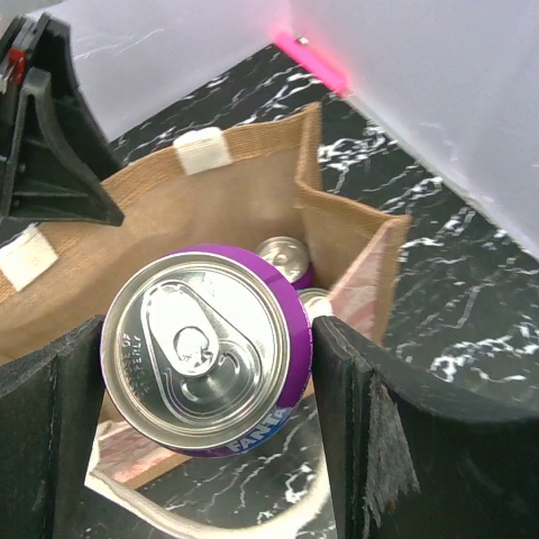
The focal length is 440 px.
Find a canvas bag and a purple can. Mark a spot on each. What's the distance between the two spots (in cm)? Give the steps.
Canvas bag: at (240, 185), depth ≈ 38.3 cm
Purple can: at (208, 336), depth ≈ 12.2 cm
Offset in the image plane ≈ 9.4 cm
Depth offset = 38.3 − 12.2 = 26.1 cm
Distance = √(offset in the image plane² + depth offset²) = √(9.4² + 26.1²) = 27.7 cm
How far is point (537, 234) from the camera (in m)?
0.508
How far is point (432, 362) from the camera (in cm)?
48.4
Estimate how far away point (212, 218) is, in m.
0.421
